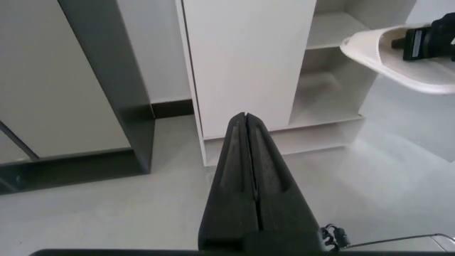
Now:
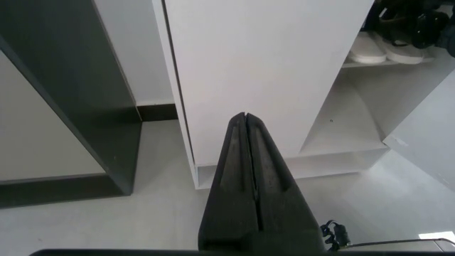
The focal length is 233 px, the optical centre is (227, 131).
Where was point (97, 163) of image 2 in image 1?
[125, 136]
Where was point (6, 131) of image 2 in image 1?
[63, 104]
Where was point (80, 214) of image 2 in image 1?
[107, 191]
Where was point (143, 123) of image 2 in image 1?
[156, 120]
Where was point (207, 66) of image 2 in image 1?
[209, 42]
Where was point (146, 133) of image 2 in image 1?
[158, 128]
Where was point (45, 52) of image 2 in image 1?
[96, 42]
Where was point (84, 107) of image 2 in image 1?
[117, 89]
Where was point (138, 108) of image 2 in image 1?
[152, 105]
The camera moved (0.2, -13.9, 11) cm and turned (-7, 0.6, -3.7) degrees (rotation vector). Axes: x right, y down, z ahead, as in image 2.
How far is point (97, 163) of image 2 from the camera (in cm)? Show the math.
Same point in image 1: (125, 136)
Lens distortion: small
With the camera's turn undone = (125, 136) rotated by (7, -0.6, 3.7) degrees = (122, 101)
Shift in y = 101 - 163 = -62 px
Pixels from centre = 101 - 131 = -30 px
Depth = (focal length * move down - pixels from centre * move ahead) / shift = (233 * (-13.9) - (-30) * 11) / (-62) = (-3238.7 - (-330)) / (-62) = -2908.7 / (-62) = 46.9 cm
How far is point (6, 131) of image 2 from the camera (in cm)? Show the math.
Same point in image 1: (63, 104)
Lens distortion: small
With the camera's turn undone = (63, 104) rotated by (7, -0.6, 3.7) degrees = (58, 63)
Shift in y = 63 - 131 = -68 px
Pixels from centre = 63 - 131 = -68 px
Depth = (focal length * move down - pixels from centre * move ahead) / shift = (233 * (-13.9) - (-68) * 11) / (-68) = (-3238.7 - (-748)) / (-68) = -2490.7 / (-68) = 36.6 cm
